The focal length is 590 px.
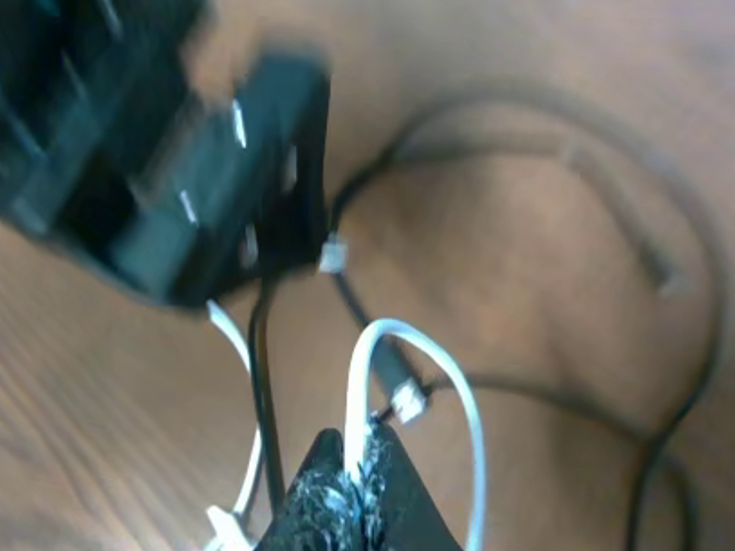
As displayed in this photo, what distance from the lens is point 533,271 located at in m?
0.308

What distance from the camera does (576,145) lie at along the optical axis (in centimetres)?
34.3

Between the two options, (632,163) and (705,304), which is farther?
(632,163)

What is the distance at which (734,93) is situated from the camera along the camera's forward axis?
1.169 ft

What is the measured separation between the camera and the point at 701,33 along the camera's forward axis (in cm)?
38.0

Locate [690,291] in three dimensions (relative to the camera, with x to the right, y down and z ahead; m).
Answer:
(0.162, 0.008, 0.300)

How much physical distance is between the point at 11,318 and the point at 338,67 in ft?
0.803

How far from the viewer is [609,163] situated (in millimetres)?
337

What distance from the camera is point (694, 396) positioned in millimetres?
276

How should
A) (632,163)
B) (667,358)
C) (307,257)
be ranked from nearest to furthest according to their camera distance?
(307,257)
(667,358)
(632,163)

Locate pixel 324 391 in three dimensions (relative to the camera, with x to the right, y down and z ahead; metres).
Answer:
(-0.021, 0.056, 0.283)

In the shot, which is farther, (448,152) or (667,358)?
(448,152)

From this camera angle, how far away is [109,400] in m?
0.285

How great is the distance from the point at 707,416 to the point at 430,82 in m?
0.239

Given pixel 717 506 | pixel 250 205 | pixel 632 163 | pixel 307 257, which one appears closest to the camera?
pixel 250 205

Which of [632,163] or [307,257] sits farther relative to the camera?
[632,163]

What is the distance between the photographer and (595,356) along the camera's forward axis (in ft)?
0.939

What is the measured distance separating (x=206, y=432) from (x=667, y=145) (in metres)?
0.297

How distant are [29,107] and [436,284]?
0.715ft

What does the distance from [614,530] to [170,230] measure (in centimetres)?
22.8

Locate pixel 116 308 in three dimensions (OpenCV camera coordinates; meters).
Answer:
(-0.134, 0.017, 0.307)

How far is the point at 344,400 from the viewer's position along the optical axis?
0.281 metres

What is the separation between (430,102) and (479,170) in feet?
0.192
